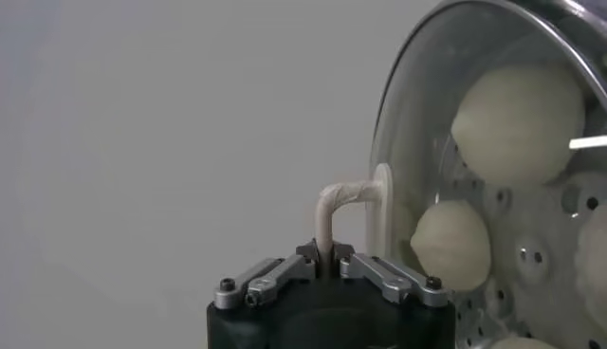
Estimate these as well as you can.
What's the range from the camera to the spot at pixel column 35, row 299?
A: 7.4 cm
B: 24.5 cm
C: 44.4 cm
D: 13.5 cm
C: 44.4 cm
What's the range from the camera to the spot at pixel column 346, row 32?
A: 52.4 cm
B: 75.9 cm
A: 52.4 cm
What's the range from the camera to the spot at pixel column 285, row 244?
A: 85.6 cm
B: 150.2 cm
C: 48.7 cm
C: 48.7 cm
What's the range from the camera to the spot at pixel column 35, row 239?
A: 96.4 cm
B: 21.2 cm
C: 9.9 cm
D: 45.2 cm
D: 45.2 cm
